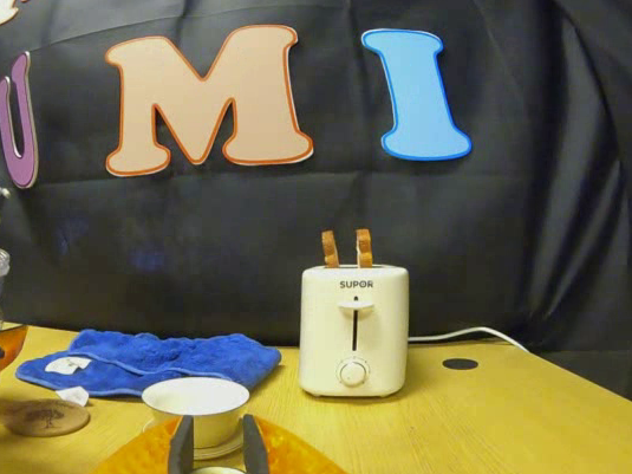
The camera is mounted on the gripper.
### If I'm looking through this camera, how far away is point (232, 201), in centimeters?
64.5 centimeters.

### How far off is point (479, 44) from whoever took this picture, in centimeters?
64.7 centimeters.

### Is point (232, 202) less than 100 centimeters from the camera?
Yes.

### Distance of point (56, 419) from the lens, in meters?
0.271 meters.

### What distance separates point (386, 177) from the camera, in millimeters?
647 millimeters.

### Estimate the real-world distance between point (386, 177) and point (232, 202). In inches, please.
10.9 inches.

